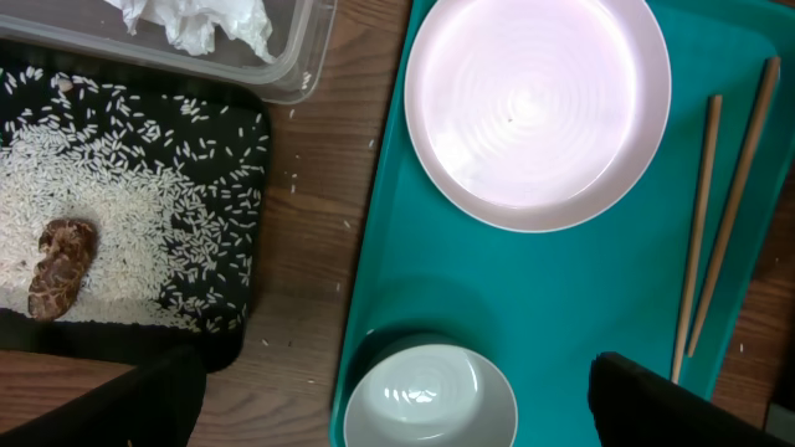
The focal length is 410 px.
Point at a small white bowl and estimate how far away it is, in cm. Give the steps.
Pixel: (435, 397)
Edges: (352, 395), (513, 395)
Span in the image = 513 - 352 = 161 px
Real span ≈ 11.6 cm
Depth = focal length · real span / span in the image = 410 · 11.6 / 161 = 29.5 cm
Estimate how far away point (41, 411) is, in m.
0.300
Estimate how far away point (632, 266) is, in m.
0.319
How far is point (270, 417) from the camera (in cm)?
31.6
